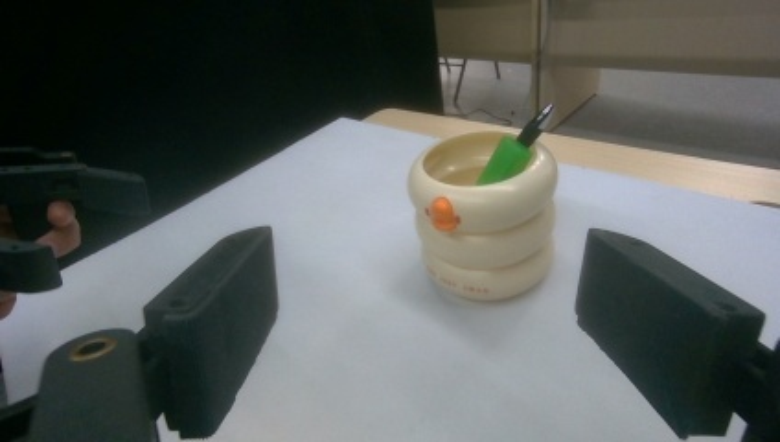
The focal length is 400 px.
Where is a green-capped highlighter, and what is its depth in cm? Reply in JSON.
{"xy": [510, 159], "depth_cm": 26.1}
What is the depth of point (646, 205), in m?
0.350
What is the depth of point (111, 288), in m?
0.404
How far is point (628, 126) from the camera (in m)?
1.816
